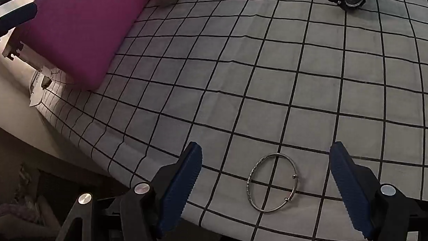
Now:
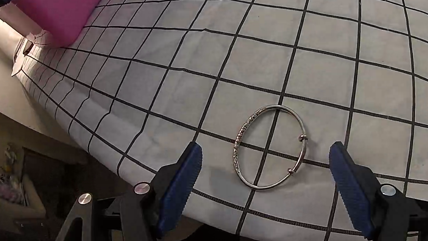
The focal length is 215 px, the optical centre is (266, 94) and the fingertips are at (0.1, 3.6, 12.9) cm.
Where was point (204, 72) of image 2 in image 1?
[221, 128]
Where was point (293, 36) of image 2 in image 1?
[288, 95]
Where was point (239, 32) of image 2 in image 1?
[246, 94]
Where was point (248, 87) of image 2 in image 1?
[254, 139]
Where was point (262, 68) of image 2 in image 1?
[265, 123]
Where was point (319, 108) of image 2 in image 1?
[308, 154]
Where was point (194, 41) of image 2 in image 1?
[211, 101]
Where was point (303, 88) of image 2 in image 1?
[296, 139]
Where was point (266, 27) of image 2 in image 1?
[267, 89]
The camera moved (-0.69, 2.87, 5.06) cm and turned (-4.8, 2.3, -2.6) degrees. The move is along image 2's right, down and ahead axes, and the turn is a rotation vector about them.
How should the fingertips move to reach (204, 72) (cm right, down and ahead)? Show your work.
Same point in image 1: (221, 128)
Lens distortion: small
Without the rotation = (221, 128) rotated by (4.8, -2.3, 2.6) degrees = (211, 108)
Disparity in y = 108 − 72 = 36 px
Pixels from centre = 108 − 94 = 14 px
Depth = (focal length × move down − pixels from centre × move ahead) ÷ disparity = (215 × 2.87 − 14 × 5.06) ÷ 36 = (617.05 − 70.84) ÷ 36 = 546.21 ÷ 36 = 15.2 cm
Right of the camera ≈ -4.6 cm
Down from the camera ≈ -1.6 cm
From the fingertips = (right, down, depth) − fingertips = (-4.6, -1.6, 15.2) − (0.1, 3.6, 12.9) = (-4.7, -5.2, 2.3) cm
Would closing now pinch that exact spot? no
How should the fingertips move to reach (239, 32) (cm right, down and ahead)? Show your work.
Same point in image 1: (246, 94)
Lens distortion: small
Without the rotation = (246, 94) rotated by (4.8, -2.3, 2.6) degrees = (238, 75)
Disparity in y = 75 − 32 = 43 px
Pixels from centre = 75 − 94 = -19 px
Depth = (focal length × move down − pixels from centre × move ahead) ÷ disparity = (215 × 2.87 − (-19) × 5.06) ÷ 43 = (617.05 − (-96.14)) ÷ 43 = 713.19 ÷ 43 = 16.6 cm
Right of the camera ≈ -2.1 cm
Down from the camera ≈ -5.0 cm
From the fingertips = (right, down, depth) − fingertips = (-2.1, -5.0, 16.6) − (0.1, 3.6, 12.9) = (-2.2, -8.6, 3.7) cm
Would closing now pinch that exact spot? no
